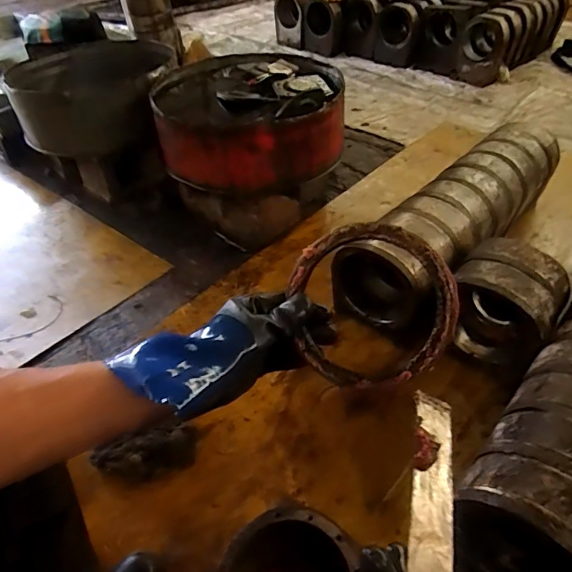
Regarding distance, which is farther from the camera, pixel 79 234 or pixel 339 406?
pixel 79 234

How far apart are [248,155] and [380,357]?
1.963 ft

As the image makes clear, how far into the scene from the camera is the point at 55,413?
1.228ft

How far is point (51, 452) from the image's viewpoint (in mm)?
377

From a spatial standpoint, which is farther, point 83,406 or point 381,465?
point 381,465

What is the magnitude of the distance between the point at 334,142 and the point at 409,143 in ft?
2.232

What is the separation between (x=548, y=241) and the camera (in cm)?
134.5

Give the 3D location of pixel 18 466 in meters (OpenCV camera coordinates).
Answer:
(-0.212, 0.143, 0.366)

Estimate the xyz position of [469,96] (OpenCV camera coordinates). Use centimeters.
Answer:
(86.7, -89.6, 217.6)

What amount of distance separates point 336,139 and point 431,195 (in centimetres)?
32.7

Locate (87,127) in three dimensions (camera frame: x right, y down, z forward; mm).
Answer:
(-613, -489, 1426)

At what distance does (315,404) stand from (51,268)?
85.9cm

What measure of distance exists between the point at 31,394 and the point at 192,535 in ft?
1.826

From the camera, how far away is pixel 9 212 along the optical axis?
152.1 centimetres

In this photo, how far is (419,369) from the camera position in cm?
42.0

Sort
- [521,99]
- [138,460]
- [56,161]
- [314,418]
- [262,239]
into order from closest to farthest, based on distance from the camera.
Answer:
[138,460], [314,418], [262,239], [56,161], [521,99]

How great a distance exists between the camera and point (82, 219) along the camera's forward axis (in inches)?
57.67

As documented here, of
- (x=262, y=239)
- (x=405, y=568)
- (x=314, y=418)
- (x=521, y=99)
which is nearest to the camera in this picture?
(x=405, y=568)

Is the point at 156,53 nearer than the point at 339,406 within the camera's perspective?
No

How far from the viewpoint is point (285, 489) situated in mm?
858

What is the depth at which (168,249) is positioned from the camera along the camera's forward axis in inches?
55.04

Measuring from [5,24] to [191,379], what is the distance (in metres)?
2.696

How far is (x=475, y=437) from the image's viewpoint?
929 mm
